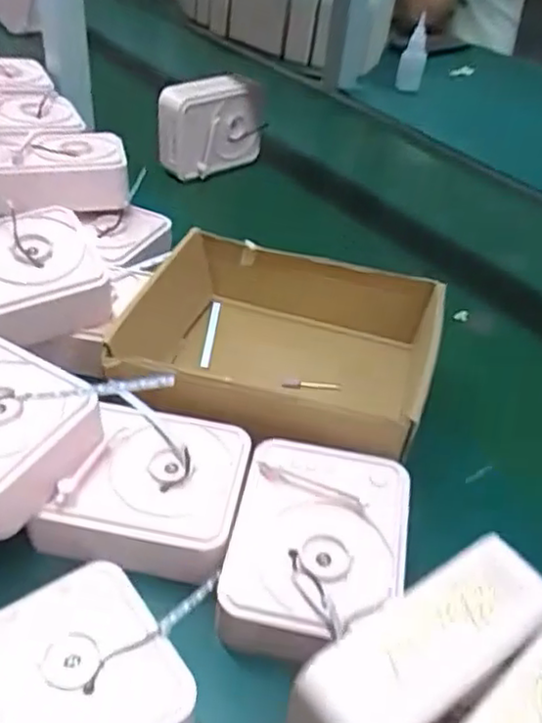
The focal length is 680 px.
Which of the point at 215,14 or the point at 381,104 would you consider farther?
the point at 215,14

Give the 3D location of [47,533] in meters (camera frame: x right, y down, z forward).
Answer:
(-0.133, 0.102, 0.388)

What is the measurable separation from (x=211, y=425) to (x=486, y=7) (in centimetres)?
135.1

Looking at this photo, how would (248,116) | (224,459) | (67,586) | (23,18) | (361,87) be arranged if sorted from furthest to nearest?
(23,18)
(361,87)
(248,116)
(224,459)
(67,586)

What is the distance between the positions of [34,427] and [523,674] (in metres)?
0.272

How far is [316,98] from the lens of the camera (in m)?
1.111

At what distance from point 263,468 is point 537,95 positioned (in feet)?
3.239

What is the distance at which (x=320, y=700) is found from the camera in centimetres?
26.2

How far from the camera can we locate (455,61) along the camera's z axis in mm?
1222

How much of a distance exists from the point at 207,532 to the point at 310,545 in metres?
0.058

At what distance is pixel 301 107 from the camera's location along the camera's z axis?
1.102 meters

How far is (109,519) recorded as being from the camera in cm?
37.7

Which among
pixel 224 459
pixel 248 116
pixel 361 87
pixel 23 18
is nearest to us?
pixel 224 459

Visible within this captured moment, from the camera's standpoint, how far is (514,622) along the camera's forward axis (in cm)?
28.7

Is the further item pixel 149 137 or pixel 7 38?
pixel 7 38

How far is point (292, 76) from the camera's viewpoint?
3.753 feet

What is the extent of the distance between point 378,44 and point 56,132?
0.727 m

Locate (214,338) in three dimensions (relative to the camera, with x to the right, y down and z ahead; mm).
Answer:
(-53, -20, 619)

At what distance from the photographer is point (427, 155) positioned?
3.174 feet

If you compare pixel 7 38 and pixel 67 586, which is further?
pixel 7 38

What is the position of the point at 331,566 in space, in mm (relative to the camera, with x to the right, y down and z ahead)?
(32, 114, 367)

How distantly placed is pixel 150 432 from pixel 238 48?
0.990m

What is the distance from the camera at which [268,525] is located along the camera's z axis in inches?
15.10
